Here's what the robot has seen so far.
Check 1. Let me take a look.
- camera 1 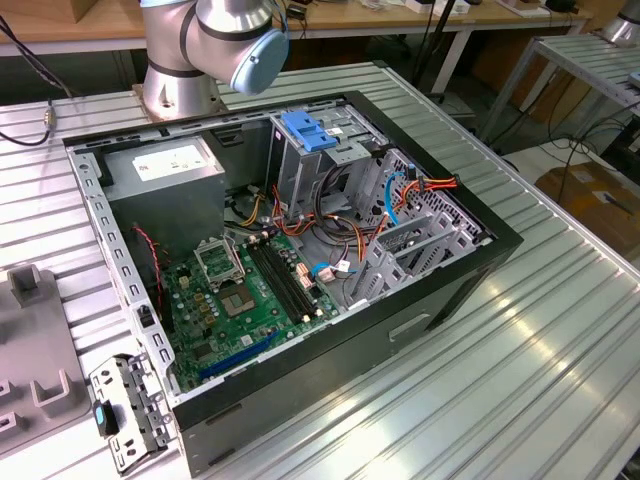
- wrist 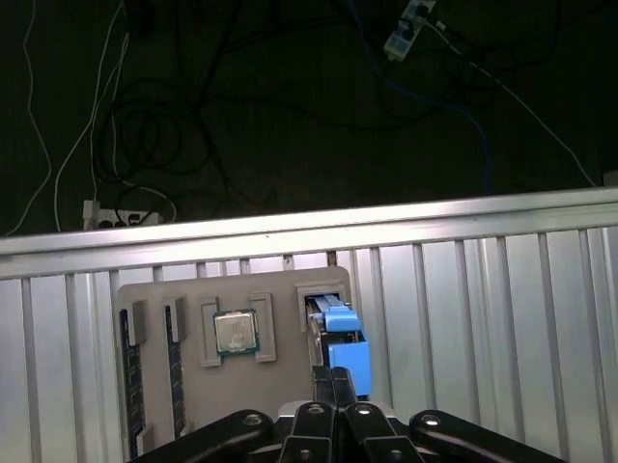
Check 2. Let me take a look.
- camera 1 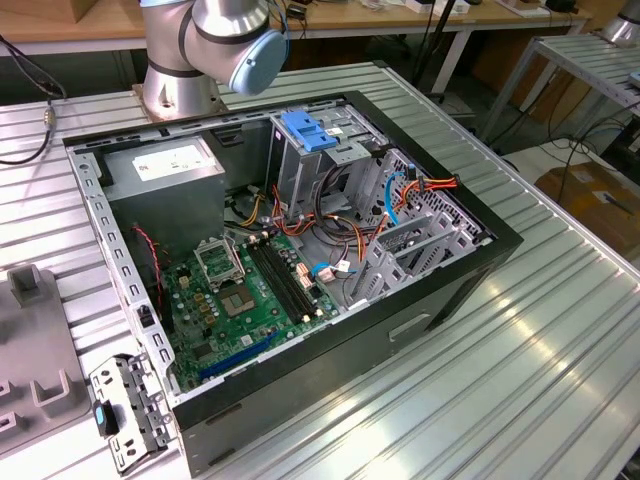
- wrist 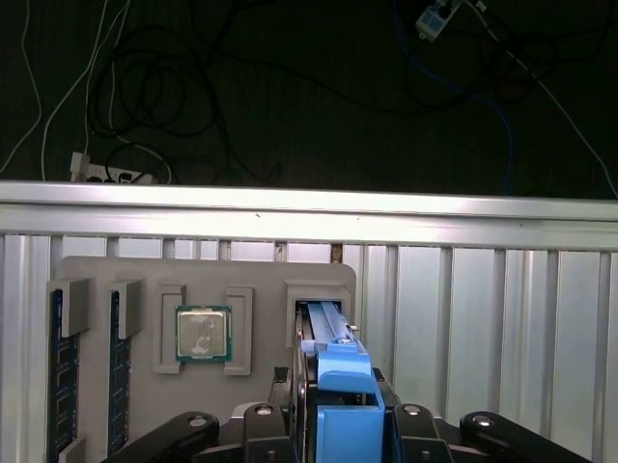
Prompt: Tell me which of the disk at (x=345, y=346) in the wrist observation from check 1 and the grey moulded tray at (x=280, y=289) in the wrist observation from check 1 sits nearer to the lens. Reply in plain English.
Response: Of the disk at (x=345, y=346) in the wrist observation from check 1 and the grey moulded tray at (x=280, y=289) in the wrist observation from check 1, nearest the camera position is the disk.

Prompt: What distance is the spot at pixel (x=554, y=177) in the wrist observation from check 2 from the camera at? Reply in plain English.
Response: The spot at pixel (x=554, y=177) in the wrist observation from check 2 is at a depth of 112.5 centimeters.

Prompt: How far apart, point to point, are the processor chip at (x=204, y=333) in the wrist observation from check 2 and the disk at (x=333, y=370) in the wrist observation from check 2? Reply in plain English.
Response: A straight line from the processor chip at (x=204, y=333) in the wrist observation from check 2 to the disk at (x=333, y=370) in the wrist observation from check 2 would be 15.1 centimeters long.

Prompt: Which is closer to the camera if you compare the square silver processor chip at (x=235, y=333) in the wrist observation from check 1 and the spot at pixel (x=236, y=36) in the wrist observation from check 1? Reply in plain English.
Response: Looking at the square silver processor chip at (x=235, y=333) in the wrist observation from check 1 and the spot at pixel (x=236, y=36) in the wrist observation from check 1, the camera sits closer to the square silver processor chip at (x=235, y=333) in the wrist observation from check 1.

